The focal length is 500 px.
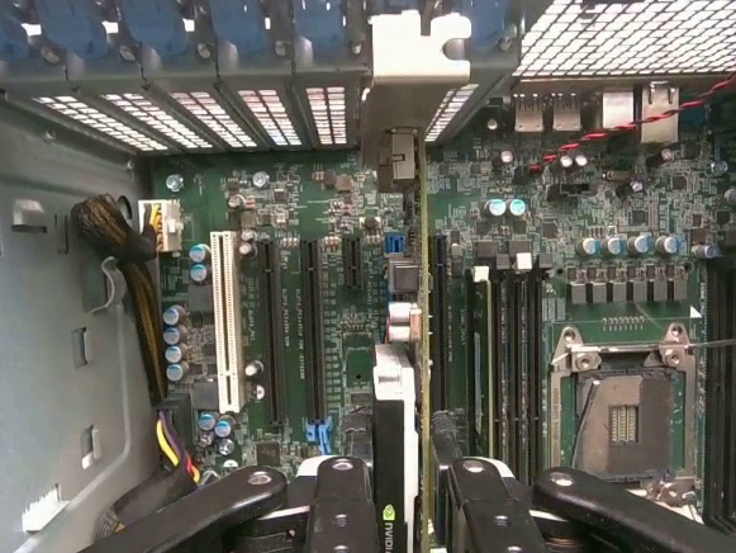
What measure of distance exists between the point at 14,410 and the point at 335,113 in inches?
5.50

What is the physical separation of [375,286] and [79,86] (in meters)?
0.150

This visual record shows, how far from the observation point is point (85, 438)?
18.8 centimetres

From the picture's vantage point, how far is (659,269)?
0.251m

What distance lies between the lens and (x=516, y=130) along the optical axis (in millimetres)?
230

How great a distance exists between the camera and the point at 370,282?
247mm

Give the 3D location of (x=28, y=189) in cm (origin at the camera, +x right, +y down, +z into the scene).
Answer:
(-10.9, -2.8, 15.9)

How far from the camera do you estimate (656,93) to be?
8.53 inches

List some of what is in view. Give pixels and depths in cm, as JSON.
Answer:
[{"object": "gpu", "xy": [394, 398], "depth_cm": 12.9}, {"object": "motherboard", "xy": [281, 195], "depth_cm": 24.3}]

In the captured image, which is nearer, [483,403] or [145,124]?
[145,124]

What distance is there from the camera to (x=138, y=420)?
231 mm

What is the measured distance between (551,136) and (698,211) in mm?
86

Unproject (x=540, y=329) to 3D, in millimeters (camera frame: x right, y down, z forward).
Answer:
(85, 26, 246)

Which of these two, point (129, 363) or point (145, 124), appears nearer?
point (145, 124)

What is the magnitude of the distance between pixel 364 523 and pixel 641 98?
0.713 ft

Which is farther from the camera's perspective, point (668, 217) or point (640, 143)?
point (668, 217)

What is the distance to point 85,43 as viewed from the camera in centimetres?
12.4

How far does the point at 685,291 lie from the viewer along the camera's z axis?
245 mm
